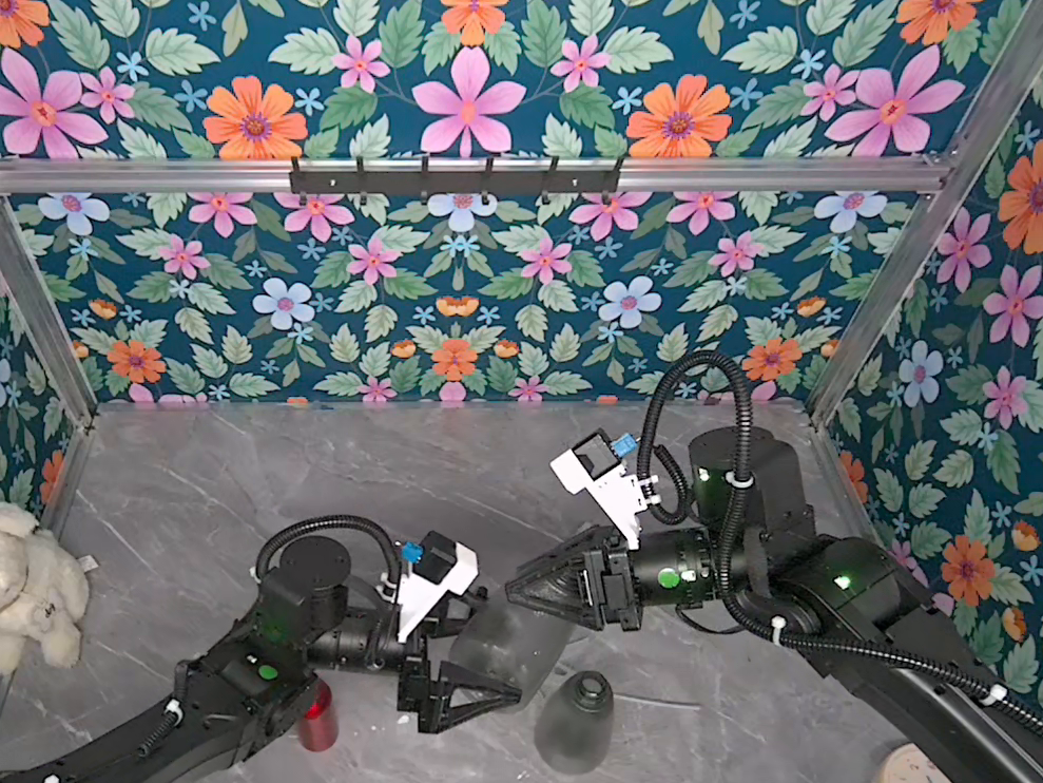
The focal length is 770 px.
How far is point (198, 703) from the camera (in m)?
0.56
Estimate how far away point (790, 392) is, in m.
1.25
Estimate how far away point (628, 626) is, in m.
0.57
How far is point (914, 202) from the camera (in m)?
0.99
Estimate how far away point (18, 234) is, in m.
1.02
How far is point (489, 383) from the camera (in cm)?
123.9
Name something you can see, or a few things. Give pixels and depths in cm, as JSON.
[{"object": "black hook rail", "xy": [362, 182], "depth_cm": 94.3}]
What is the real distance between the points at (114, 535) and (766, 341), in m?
1.00
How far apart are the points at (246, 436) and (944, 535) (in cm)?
97.4
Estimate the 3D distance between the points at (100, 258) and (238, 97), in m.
0.31
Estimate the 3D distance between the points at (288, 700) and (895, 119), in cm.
95.5
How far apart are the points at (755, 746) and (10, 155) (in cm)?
113.5
